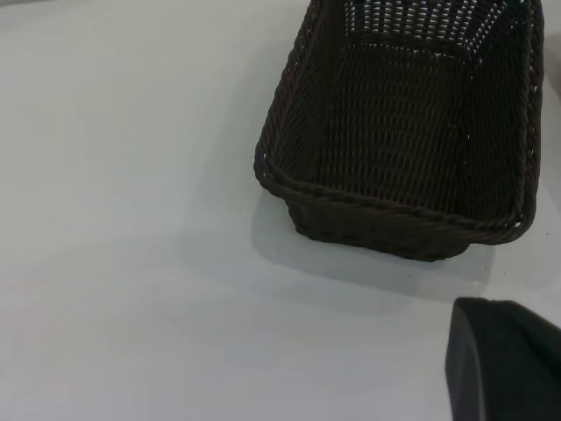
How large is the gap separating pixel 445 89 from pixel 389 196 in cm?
15.5

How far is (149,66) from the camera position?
2.065ft

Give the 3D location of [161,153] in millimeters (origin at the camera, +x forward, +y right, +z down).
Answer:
(570, -132, -68)

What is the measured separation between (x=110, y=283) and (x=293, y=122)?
0.740 feet

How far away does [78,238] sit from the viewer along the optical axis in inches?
20.66

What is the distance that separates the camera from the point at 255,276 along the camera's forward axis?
0.501 meters

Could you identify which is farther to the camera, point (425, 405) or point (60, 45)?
point (60, 45)

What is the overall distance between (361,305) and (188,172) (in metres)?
0.224

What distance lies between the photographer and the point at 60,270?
1.671ft

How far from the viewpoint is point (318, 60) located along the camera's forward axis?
53.1 cm

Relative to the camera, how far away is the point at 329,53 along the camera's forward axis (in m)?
0.570

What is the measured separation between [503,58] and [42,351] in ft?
1.682

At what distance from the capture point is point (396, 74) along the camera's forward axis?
60.2 centimetres

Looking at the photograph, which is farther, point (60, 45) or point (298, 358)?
point (60, 45)

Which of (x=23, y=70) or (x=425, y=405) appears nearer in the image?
(x=425, y=405)

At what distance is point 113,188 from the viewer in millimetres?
552

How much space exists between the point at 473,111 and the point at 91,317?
1.405 ft

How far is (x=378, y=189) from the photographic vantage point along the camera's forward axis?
53.4 centimetres

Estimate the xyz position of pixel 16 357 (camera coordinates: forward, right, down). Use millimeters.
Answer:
(471, -234, 121)

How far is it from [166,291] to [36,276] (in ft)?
0.406

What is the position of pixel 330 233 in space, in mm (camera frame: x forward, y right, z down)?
(490, 41, 15)
